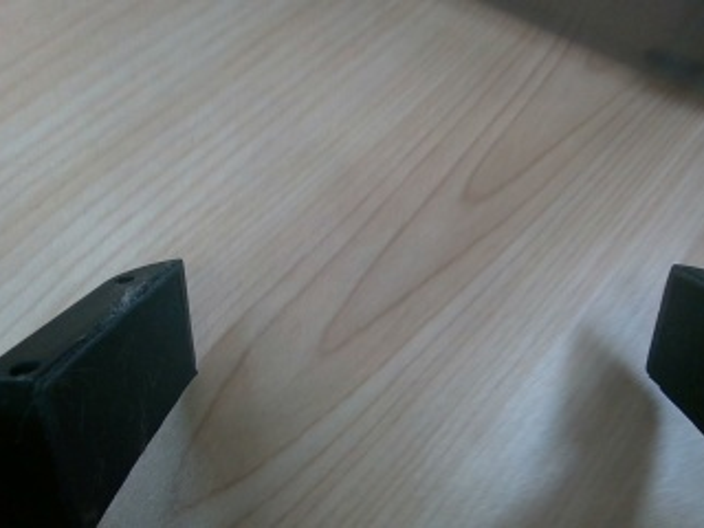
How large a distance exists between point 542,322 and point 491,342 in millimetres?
13

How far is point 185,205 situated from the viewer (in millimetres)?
118

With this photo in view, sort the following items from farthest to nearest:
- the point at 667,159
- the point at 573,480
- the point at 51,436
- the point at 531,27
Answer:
the point at 531,27 > the point at 667,159 > the point at 573,480 > the point at 51,436

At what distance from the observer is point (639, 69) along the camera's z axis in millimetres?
134

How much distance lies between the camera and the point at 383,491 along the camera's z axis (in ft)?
0.297

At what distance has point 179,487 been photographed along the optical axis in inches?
3.62

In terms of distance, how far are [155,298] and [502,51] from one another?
0.389 ft

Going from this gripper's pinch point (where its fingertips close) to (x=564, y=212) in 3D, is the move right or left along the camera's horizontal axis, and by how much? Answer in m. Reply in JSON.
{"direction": "right", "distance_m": 0.036}

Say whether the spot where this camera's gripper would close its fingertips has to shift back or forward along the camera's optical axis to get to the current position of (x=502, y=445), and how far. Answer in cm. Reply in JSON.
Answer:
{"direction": "back", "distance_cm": 1.9}

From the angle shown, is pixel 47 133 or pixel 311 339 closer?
pixel 311 339

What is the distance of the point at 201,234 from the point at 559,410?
8.9 cm

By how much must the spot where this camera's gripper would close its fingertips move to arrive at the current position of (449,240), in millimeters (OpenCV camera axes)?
(7, -12, 0)

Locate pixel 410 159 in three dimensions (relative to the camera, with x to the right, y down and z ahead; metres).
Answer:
(0.015, -0.027, 0.122)

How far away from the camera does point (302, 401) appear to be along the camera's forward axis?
98 millimetres

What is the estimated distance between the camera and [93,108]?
13.2cm

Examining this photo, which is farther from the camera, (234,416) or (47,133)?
(47,133)

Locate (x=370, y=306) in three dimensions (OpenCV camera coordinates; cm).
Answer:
(0.4, 1.0, 10.6)

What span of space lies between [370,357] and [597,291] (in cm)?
5.4

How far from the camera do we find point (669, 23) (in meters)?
0.131

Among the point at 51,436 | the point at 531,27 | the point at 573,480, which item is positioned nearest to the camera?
the point at 51,436

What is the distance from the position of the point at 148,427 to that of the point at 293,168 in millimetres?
71

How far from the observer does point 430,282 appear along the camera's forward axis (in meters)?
0.108

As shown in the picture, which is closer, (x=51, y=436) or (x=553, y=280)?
(x=51, y=436)

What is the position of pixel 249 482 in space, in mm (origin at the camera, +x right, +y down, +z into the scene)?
(-19, 42, 92)

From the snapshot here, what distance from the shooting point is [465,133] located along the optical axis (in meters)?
0.125

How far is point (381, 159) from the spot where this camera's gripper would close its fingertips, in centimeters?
3.6

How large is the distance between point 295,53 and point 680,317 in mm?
118
